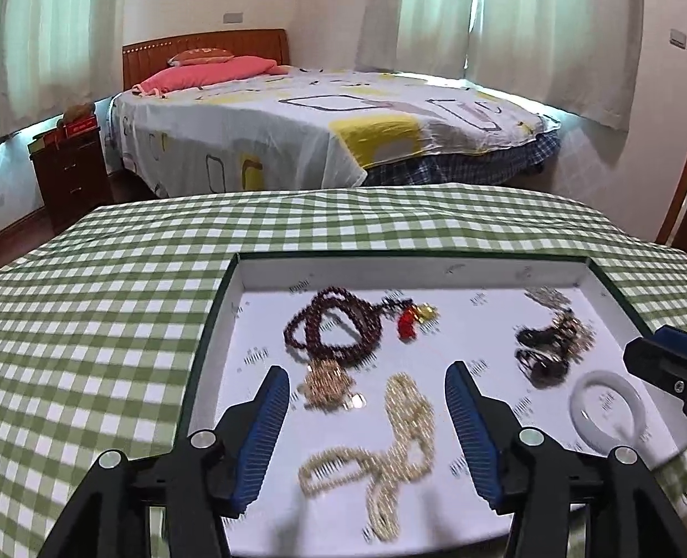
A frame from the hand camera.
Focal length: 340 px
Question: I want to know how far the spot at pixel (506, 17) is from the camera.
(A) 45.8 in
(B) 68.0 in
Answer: A

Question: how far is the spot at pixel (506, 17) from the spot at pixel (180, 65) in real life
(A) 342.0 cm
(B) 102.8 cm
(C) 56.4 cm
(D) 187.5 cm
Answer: D

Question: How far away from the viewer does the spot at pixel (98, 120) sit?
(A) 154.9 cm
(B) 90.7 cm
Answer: A

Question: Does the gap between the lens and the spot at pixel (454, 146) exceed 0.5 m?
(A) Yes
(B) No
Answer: A

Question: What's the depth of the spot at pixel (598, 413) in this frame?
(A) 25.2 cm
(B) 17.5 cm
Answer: B

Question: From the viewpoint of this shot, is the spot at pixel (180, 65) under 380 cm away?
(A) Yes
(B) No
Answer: A

